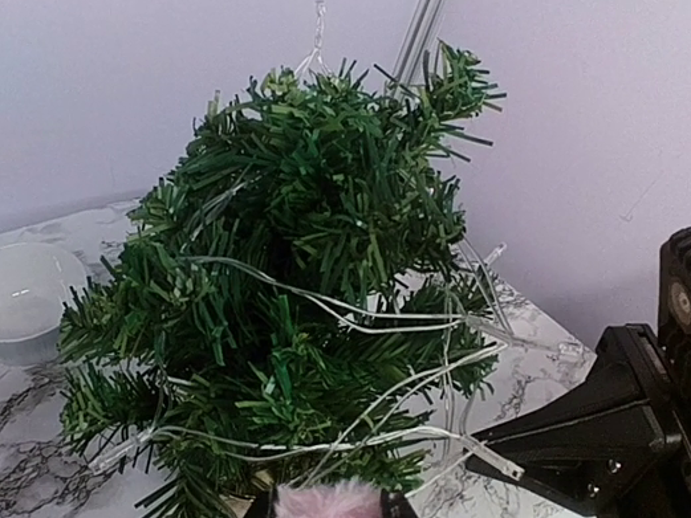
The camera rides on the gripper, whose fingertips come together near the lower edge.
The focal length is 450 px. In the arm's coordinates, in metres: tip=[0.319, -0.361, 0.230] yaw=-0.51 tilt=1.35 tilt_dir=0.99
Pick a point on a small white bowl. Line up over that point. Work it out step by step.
Small white bowl: at (7, 298)
Where the gripper would land: (331, 510)
Error right in the image ≈ -0.236 m
Error up in the image ≈ 0.203 m
Image right, in the arm's axes = (cos(yaw), sin(yaw)) = (cos(-0.51), sin(-0.51)) = (0.873, -0.488)
Image up, in the arm's axes = (-sin(yaw), cos(yaw)) = (0.488, 0.873)
Move = error right × image right + error up × image up = -0.236 × (0.873, -0.488) + 0.203 × (0.488, 0.873) = (-0.107, 0.292) m
Goal = tip + move = (0.319, -0.361) + (-0.107, 0.292) = (0.212, -0.069) m
Length of the move = √((-0.107)² + 0.292²) = 0.311 m
Already lined up (within 0.02 m)? 0.311 ≥ 0.02, so no
